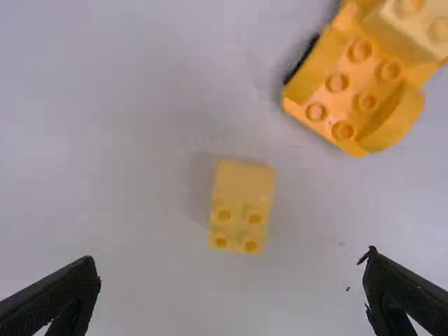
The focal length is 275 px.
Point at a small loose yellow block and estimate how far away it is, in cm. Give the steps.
Location: (241, 206)
Edge pixels: (212, 202), (269, 210)
Apparent span = √((269 − 212)² + (210 − 202)²) = 58 px
Real span ≈ 3.2 cm
Distance = focal length × real span / apparent span = 275 × 3.2 / 58 = 15.2 cm
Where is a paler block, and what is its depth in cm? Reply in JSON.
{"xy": [413, 24], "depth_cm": 10.9}
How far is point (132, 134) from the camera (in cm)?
16.7
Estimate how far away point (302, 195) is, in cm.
17.1
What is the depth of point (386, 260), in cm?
8.5
